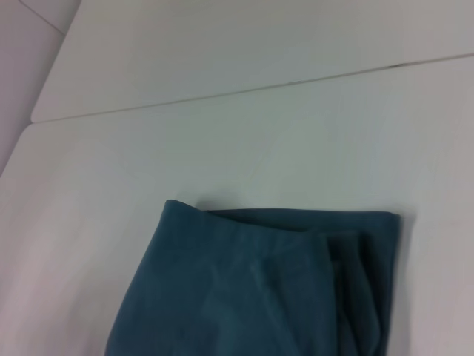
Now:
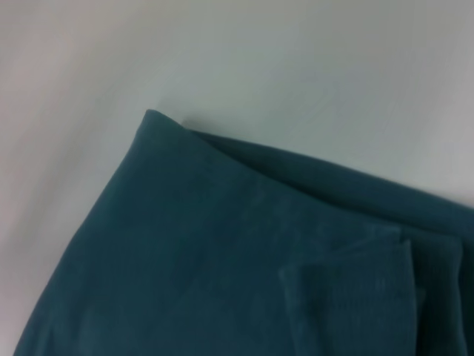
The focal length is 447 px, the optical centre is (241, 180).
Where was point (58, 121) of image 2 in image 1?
[61, 286]
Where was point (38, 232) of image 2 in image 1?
out of view
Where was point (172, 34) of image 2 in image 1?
[124, 208]
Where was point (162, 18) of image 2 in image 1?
[118, 199]
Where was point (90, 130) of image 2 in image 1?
[81, 286]
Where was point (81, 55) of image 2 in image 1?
[72, 236]
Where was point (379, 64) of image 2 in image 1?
[236, 199]
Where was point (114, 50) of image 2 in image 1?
[92, 228]
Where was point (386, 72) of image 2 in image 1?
[240, 202]
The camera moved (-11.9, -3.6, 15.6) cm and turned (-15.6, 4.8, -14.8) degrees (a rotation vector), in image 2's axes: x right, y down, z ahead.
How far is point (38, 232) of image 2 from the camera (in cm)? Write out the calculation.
In image 1: out of view, so can't triangulate
Depth by eye: about 36.9 cm
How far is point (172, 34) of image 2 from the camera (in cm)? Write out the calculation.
In image 1: (124, 208)
Lens distortion: small
Corrected for the turn = (124, 208) rotated by (15.6, -4.8, 14.8) degrees = (92, 47)
Parallax in x = 92 - 172 = -80 px
Pixels from centre = 92 - 241 = -149 px
Depth = (focal length * move right - pixels from centre * move ahead) / parallax = (447 * (-11.9) - (-149) * 15.6) / (-80) = (-5319.3 - (-2324.4)) / (-80) = -2994.9 / (-80) = 37.4 cm
